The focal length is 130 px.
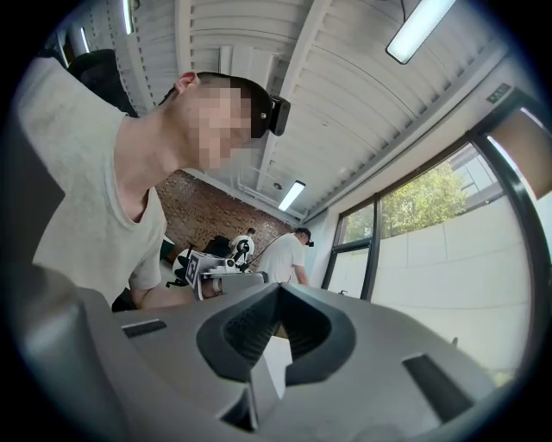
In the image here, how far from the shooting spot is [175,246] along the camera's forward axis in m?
2.748

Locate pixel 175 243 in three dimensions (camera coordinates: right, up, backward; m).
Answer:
(-2.578, -0.620, -2.768)

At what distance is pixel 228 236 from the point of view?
125.23 inches

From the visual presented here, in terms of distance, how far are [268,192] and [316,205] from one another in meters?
1.295

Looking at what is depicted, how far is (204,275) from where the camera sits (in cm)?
20.3

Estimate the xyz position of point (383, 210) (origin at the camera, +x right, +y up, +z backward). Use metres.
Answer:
(1.529, 0.132, -1.575)

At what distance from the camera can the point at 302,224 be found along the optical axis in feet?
11.838

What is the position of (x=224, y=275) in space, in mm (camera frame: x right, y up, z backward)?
(-86, -92, -193)

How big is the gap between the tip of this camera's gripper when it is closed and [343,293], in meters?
1.984

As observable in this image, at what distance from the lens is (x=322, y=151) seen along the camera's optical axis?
1.889m

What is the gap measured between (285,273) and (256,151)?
2230 millimetres

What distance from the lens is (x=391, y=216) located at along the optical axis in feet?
4.598

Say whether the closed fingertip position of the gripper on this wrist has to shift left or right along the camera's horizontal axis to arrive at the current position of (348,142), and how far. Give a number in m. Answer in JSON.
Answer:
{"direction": "right", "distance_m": 1.014}

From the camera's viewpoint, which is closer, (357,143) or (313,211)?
(357,143)

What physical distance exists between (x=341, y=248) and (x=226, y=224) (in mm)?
2739

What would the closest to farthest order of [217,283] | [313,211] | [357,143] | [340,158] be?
[217,283], [357,143], [340,158], [313,211]

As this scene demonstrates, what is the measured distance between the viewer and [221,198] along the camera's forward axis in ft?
11.265

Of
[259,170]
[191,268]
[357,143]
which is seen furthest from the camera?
[259,170]

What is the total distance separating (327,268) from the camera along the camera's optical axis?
2.142 metres

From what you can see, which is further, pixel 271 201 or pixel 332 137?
pixel 271 201

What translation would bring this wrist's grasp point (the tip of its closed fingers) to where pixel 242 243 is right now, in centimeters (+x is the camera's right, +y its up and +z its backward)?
(-42.6, -25.3, -146.9)

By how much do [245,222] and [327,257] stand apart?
220.2 cm

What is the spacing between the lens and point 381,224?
4.984ft

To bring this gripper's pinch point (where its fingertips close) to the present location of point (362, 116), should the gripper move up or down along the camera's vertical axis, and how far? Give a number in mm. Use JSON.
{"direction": "up", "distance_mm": 1324}

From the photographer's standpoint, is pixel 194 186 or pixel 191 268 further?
pixel 194 186

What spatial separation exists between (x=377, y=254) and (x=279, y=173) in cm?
231.2

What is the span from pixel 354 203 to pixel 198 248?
11.765ft
